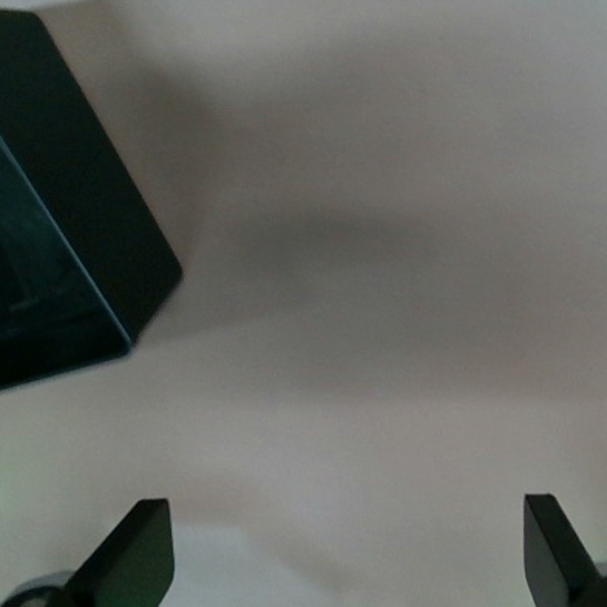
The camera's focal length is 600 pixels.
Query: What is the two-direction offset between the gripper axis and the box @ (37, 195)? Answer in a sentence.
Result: You'd move 19.3cm left and 9.3cm up.
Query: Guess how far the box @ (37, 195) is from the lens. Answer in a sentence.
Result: That's 34.9cm.
